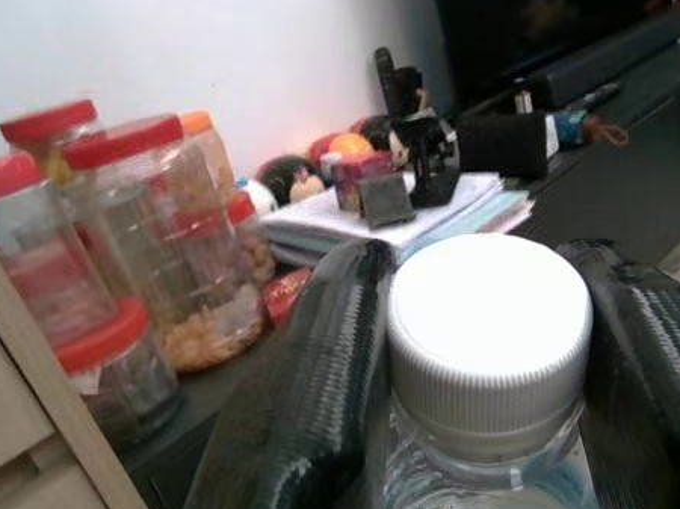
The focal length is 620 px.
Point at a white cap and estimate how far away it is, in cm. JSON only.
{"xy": [491, 316], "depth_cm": 7.8}
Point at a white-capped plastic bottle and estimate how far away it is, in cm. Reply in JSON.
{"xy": [514, 372], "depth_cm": 7.1}
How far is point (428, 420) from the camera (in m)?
0.08
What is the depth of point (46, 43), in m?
0.81
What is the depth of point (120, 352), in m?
0.55
